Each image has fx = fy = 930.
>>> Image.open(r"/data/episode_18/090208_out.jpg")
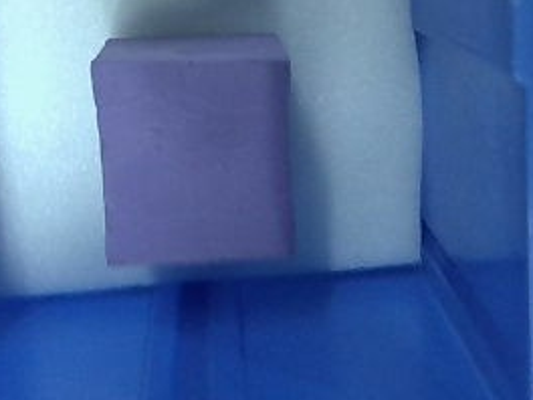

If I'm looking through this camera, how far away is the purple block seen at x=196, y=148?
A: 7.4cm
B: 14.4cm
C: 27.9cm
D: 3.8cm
C
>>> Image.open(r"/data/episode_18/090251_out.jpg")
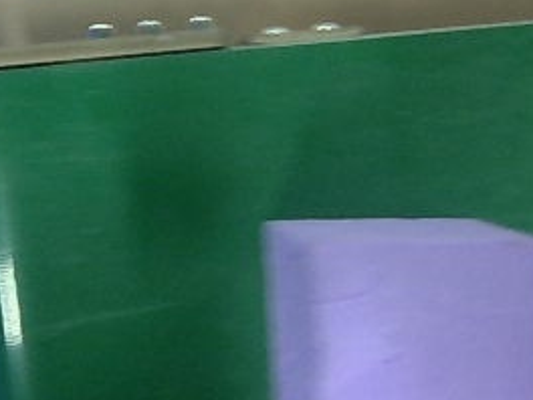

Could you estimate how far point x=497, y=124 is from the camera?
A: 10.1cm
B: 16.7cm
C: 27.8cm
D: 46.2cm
C
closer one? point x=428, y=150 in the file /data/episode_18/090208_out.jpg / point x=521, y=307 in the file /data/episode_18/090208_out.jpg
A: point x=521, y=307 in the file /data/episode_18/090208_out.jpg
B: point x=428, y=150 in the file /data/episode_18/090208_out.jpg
A
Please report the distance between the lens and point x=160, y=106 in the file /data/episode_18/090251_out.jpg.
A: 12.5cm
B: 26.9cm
B
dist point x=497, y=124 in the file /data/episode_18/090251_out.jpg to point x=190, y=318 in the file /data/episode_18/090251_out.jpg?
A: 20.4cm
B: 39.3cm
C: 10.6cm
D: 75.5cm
C
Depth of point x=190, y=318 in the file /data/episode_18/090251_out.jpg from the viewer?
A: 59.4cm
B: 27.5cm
B
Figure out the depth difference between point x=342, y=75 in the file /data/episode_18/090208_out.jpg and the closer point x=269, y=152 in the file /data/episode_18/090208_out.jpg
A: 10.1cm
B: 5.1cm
B
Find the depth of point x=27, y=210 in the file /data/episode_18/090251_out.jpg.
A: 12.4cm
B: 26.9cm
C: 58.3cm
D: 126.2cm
B
